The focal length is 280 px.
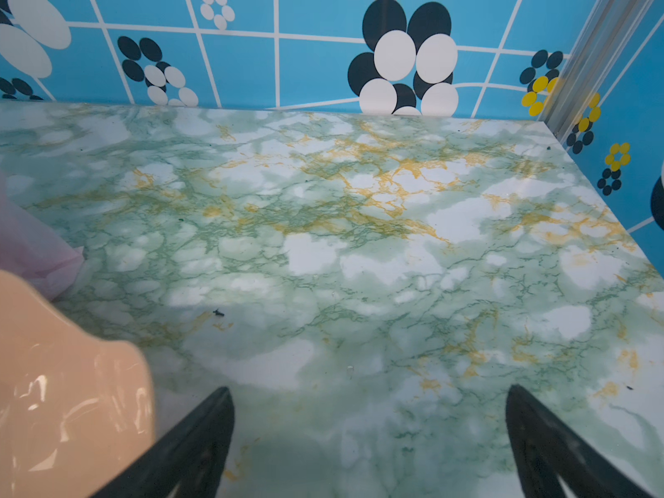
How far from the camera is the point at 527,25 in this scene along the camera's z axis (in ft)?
1.01

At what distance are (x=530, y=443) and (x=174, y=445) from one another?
0.09m

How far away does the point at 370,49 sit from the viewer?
0.35 metres

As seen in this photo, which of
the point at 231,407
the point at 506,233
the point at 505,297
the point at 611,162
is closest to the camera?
the point at 231,407

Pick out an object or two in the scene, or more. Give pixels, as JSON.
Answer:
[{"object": "peach-pink scalloped bowl", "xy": [35, 380]}]

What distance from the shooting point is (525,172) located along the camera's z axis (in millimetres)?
288

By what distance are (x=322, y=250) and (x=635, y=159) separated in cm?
37.0

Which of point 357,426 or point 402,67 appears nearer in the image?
point 357,426

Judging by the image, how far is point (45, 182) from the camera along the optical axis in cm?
30.2

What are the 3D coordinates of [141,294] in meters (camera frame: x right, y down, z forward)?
(-0.137, 0.031, 0.225)

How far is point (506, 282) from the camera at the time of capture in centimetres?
21.1

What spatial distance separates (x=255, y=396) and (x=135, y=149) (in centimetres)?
29.2

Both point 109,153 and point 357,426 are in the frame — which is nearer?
point 357,426

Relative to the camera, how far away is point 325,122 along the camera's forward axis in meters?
0.36

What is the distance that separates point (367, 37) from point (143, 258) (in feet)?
1.10

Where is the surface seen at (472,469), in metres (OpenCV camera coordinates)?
(0.078, 0.115, 0.148)

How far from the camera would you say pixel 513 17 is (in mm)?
307

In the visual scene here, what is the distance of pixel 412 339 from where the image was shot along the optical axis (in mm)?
191
